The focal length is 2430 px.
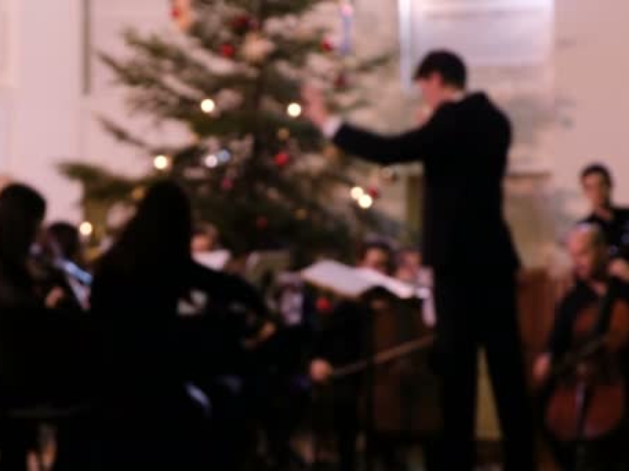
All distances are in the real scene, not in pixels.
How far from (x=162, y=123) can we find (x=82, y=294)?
4.93m

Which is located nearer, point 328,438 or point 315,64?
point 328,438

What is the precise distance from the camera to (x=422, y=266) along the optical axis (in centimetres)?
834

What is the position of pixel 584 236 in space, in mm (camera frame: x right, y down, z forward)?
(1039, 3, 9379)

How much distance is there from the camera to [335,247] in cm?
1206

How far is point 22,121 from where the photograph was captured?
1472 cm

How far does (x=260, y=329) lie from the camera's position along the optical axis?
7437 millimetres

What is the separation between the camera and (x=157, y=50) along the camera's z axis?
39.9ft

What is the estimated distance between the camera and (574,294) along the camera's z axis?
9609 millimetres

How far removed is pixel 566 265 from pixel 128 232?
6.34 metres

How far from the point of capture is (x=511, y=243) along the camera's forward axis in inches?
329

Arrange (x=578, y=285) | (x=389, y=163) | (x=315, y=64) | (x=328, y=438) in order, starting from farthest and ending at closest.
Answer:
1. (x=315, y=64)
2. (x=328, y=438)
3. (x=578, y=285)
4. (x=389, y=163)

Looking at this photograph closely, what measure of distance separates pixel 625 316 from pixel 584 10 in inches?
172

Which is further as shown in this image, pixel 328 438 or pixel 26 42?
pixel 26 42

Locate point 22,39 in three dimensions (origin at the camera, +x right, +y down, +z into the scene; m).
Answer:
(-1.76, -1.19, 14.68)

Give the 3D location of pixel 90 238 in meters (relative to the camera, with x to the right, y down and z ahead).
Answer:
(-1.20, 0.02, 12.99)

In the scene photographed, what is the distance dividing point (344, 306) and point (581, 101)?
3548 mm

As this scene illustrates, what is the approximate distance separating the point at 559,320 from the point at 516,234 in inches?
156

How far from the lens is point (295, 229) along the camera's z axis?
11.9 m

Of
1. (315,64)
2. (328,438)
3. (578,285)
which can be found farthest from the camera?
(315,64)

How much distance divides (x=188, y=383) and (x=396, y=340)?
3.87 metres

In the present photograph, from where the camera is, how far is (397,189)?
1369cm

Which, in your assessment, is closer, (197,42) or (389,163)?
(389,163)
